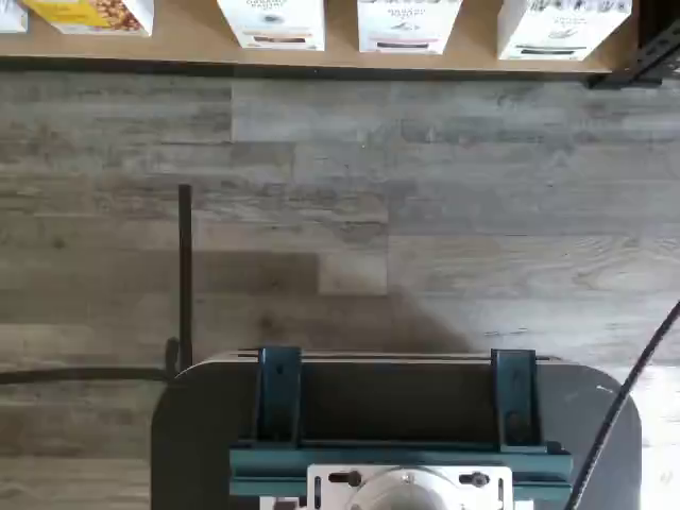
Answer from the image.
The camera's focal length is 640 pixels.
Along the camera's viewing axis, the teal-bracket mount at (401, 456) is 57.8 cm out.
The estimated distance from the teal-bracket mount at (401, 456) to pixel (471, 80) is 62.4 cm.
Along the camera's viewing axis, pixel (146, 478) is 100.4 cm out.
